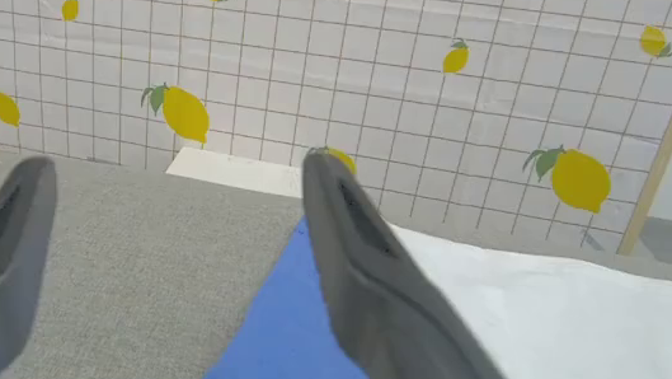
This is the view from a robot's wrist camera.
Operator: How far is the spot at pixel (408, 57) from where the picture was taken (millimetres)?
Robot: around 966 mm
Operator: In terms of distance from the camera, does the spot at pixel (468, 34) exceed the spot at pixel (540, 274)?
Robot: yes
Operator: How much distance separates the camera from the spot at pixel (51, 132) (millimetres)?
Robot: around 1051 mm
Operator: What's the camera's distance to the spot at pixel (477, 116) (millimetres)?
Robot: around 1002 mm
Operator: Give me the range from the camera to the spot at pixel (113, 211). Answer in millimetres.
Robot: around 449 mm
